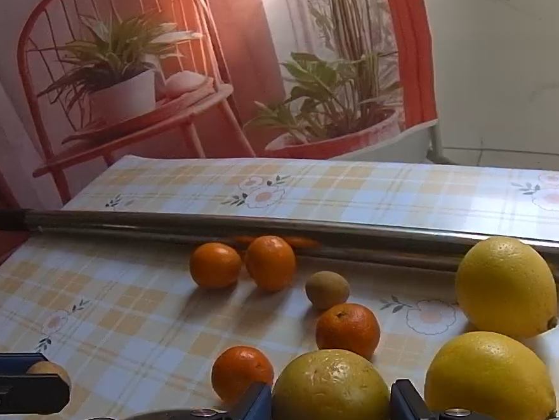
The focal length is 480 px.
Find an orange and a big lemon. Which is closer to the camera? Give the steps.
Orange: pixel (347, 325), depth ≈ 26.8 cm
Big lemon: pixel (329, 397), depth ≈ 12.4 cm
Comparison: 12.4 < 26.8
Closer: big lemon
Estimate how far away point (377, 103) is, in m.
1.08
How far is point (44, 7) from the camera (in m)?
0.68
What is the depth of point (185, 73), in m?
0.88
